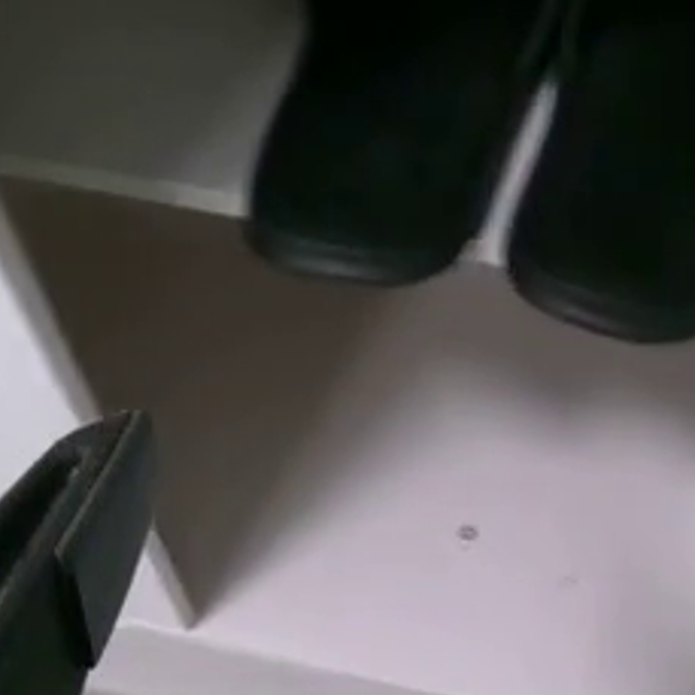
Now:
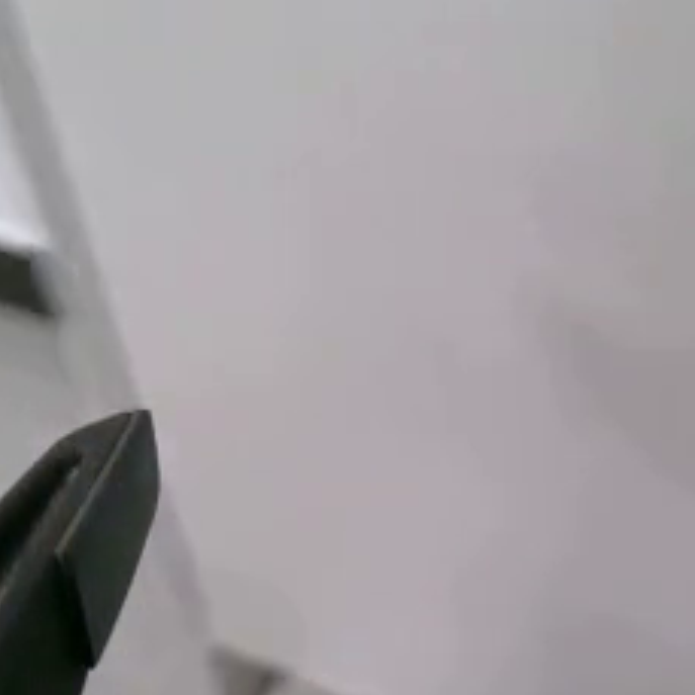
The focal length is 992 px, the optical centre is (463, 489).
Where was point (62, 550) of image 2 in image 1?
on the gripper
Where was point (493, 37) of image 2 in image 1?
out of view
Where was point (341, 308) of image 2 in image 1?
out of view
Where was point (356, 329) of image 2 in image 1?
out of view
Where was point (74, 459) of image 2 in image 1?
on the gripper
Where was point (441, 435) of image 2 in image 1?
out of view
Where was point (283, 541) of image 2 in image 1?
out of view
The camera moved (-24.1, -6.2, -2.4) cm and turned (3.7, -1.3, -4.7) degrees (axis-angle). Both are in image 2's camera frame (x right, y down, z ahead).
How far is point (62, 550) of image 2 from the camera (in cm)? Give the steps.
Same point in image 1: it moves with the camera, so can't triangulate
Depth by eye ≈ 9.7 cm
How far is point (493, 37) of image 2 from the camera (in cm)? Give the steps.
Same point in image 1: out of view, so can't triangulate
Depth by eye ≈ 21.6 cm
